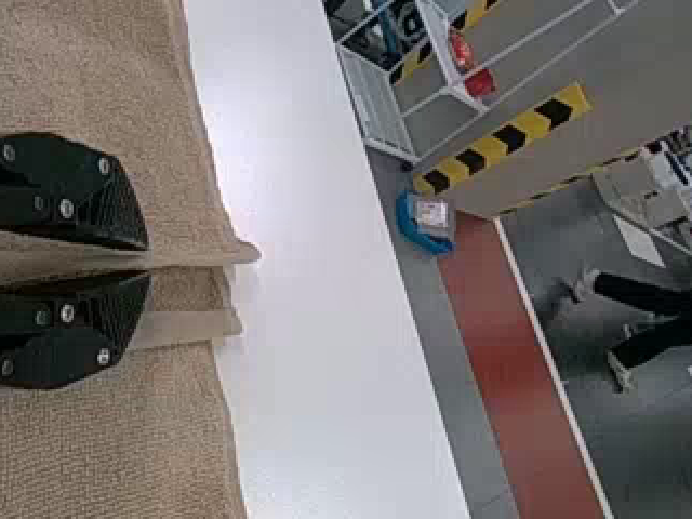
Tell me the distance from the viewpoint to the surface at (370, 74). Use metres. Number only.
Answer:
2.318
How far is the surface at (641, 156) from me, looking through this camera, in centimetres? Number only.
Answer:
591.7
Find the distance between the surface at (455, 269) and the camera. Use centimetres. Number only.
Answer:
233.1
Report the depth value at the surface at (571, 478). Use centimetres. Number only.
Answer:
234.9
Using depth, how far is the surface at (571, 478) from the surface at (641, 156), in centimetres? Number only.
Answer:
490.2
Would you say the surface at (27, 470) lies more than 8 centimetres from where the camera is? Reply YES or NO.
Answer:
YES
